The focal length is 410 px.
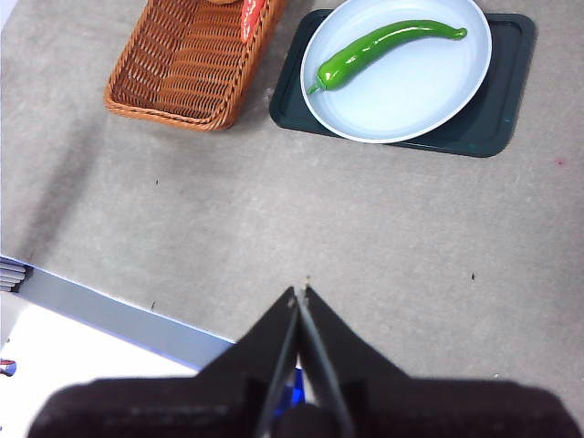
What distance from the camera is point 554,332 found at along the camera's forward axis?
0.342m

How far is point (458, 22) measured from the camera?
0.434m

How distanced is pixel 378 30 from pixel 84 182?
433 millimetres

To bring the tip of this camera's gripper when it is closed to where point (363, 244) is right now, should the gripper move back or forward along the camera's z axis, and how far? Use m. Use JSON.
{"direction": "forward", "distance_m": 0.285}

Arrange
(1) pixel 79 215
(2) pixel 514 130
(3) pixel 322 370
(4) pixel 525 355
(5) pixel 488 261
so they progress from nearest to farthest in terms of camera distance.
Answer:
(3) pixel 322 370
(4) pixel 525 355
(5) pixel 488 261
(2) pixel 514 130
(1) pixel 79 215

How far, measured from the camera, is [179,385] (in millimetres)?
57

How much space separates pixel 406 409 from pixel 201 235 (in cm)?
45.3

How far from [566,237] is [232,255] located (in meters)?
0.327

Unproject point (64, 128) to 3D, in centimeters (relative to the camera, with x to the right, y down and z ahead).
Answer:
(-35.3, -13.5, 62.2)

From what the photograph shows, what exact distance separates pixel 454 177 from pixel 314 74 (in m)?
0.192

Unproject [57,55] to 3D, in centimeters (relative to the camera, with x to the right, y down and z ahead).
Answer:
(-39.9, -26.8, 68.0)

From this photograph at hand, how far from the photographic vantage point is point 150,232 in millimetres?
513

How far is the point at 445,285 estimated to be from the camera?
1.249 feet

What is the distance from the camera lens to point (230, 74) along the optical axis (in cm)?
52.9

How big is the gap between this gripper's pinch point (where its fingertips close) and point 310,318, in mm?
28

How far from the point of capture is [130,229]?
20.65 inches

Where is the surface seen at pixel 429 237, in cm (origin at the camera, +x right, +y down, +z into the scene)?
(12.6, 1.9, 39.9)

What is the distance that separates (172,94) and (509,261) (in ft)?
1.488

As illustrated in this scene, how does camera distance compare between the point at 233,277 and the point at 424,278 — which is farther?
the point at 233,277

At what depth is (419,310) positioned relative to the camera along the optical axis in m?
0.382

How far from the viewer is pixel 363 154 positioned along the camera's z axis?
448 millimetres

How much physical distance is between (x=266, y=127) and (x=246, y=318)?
0.745ft

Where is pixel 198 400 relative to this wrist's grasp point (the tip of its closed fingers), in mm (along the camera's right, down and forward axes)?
(-13, -2, -80)

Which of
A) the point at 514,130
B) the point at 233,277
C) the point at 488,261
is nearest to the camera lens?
the point at 488,261

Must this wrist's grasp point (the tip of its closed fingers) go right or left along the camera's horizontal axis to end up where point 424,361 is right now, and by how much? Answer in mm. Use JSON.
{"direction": "right", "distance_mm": 112}

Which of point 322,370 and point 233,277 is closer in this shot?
point 322,370

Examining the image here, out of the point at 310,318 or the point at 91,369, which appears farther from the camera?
the point at 91,369
